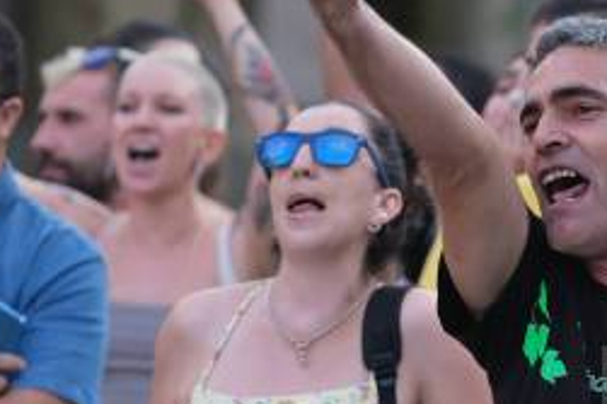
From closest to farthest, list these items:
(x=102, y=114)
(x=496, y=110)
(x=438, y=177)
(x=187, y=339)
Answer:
(x=438, y=177) < (x=187, y=339) < (x=496, y=110) < (x=102, y=114)

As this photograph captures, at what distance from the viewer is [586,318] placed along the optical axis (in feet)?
31.4

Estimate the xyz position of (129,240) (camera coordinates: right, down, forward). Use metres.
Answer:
(-0.53, 0.12, 16.70)

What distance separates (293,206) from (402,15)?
44690 millimetres

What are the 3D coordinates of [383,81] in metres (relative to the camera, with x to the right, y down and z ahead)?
(0.13, -0.20, 9.02)

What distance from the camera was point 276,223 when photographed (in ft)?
40.5

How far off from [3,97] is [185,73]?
307 cm

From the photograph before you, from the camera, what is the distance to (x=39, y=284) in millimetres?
13462

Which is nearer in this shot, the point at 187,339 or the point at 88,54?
the point at 187,339

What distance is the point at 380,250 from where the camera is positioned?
1255 cm

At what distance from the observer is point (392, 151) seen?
41.7 feet

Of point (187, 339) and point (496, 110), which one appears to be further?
point (496, 110)

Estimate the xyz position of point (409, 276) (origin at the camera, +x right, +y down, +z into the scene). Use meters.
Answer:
(0.28, 0.20, 14.50)

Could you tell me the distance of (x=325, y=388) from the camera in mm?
11876

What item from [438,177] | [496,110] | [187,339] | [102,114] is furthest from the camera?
[102,114]

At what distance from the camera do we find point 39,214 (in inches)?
543

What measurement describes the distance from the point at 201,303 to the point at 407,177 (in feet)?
2.24

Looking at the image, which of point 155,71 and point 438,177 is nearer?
point 438,177

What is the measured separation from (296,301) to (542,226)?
2.60 metres

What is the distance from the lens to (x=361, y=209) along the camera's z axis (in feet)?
40.6

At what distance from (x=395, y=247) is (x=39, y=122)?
6374 millimetres

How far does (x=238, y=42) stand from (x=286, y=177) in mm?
5168

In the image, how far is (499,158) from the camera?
365 inches
